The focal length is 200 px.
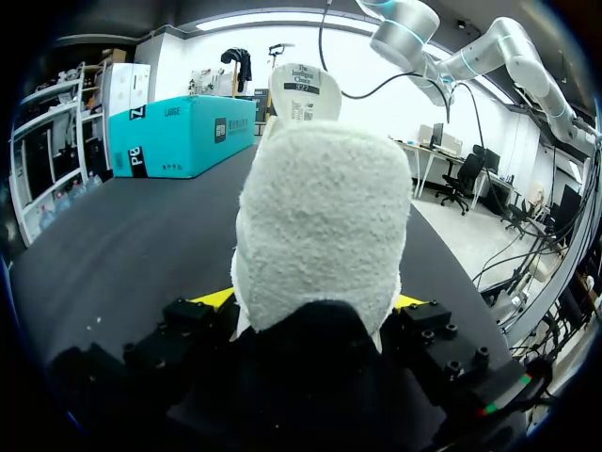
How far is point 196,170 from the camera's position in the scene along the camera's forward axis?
0.33 meters

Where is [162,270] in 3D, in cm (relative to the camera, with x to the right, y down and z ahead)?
(-12.6, 4.5, 13.3)

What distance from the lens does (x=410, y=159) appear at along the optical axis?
298.6cm

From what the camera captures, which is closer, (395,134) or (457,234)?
(457,234)

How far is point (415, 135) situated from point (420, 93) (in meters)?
0.78

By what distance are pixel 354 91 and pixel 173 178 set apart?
3059mm

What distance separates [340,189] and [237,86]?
2831 mm

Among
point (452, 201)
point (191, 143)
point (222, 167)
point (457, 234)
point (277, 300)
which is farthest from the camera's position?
point (452, 201)

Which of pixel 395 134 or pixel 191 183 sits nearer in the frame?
pixel 191 183

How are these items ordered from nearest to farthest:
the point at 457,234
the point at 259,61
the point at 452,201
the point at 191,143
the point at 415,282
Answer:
the point at 415,282 < the point at 191,143 < the point at 457,234 < the point at 259,61 < the point at 452,201

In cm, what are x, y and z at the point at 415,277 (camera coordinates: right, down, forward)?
(10.3, 5.6, 16.5)

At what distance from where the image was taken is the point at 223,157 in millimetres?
433

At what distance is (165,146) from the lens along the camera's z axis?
28.2 centimetres

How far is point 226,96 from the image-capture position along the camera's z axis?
2.26 m

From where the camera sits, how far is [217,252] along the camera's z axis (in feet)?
0.55

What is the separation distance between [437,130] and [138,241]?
3416 mm

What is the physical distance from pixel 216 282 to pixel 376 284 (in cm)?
12.4

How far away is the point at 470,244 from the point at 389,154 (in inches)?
96.49

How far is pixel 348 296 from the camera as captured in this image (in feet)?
0.20

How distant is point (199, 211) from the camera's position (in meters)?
0.23

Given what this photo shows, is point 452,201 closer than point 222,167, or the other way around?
point 222,167

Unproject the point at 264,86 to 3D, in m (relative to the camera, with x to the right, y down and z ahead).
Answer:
(-0.636, -1.957, 2.391)

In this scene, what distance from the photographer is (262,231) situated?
0.193ft
